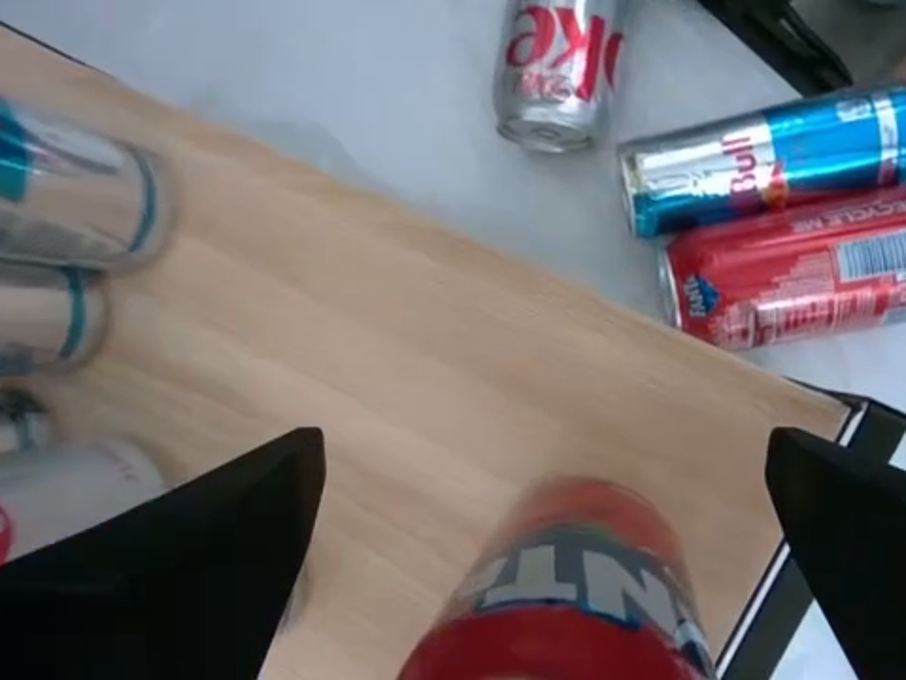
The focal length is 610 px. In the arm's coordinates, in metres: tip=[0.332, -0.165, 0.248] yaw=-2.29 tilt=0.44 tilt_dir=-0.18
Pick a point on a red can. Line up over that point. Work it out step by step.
Red can: at (572, 586)
Where the gripper would land: (585, 408)
Offset right in the picture: about 0.005 m, after correcting for the viewing angle (in raw pixels, the point is left of the landing spot)
Offset up in the picture: about -0.027 m
Picture right, in the arm's axes = (cos(yaw), sin(yaw)) = (cos(-2.29), sin(-2.29)) = (-0.659, -0.752)
Picture up, in the arm's axes = (-sin(yaw), cos(yaw)) = (0.752, -0.659)
Move = offset right * picture right + offset up * picture up = 0.005 * (-0.659, -0.752) + (-0.027) * (0.752, -0.659) = (-0.024, 0.014) m
Target = tip + move = (0.332, -0.165) + (-0.024, 0.014) = (0.308, -0.151) m
Distance to move = sqrt((-0.024)^2 + 0.014^2) = 0.028 m
Lined up already (within 0.02 m)? 0.028 >= 0.02, so no
